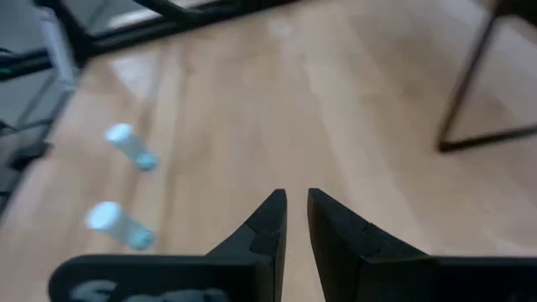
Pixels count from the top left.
Prompt: Can you tell me the distance from the gripper's fingers to the white cap at column 103, row 217?
Response: 19.9 centimeters.

